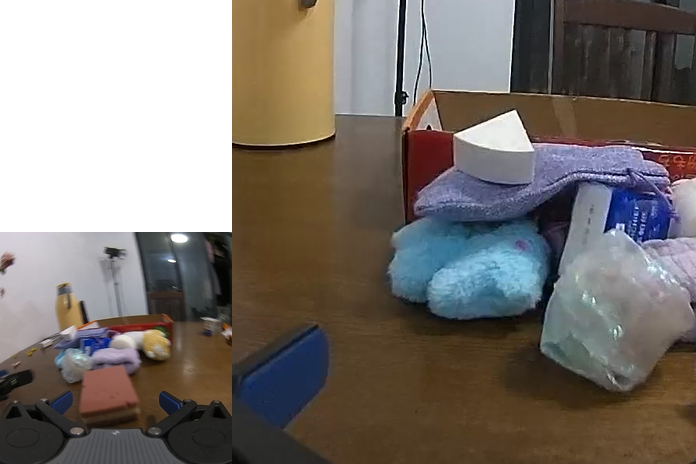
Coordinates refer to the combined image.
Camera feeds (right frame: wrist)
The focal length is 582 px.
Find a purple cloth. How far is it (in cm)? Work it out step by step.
Pixel: (518, 185)
Endpoints: (416, 198), (652, 162)
Apparent span = √((652 - 416)² + (198 - 162)²) = 239 px
Real span ≈ 13.2 cm
Depth = focal length · real span / apparent span = 582 · 13.2 / 239 = 32.1 cm
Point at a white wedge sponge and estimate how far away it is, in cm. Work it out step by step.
Pixel: (494, 150)
Endpoints: (459, 171), (531, 142)
Apparent span = √((531 - 459)² + (171 - 142)²) = 78 px
Real span ≈ 4.0 cm
Depth = focal length · real span / apparent span = 582 · 4.0 / 78 = 29.8 cm
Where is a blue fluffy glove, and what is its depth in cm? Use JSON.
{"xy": [467, 262], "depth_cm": 28.4}
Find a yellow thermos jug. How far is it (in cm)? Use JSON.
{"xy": [277, 18], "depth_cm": 56.5}
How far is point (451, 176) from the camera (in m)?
0.301
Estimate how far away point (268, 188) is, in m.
0.475
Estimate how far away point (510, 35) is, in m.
2.061
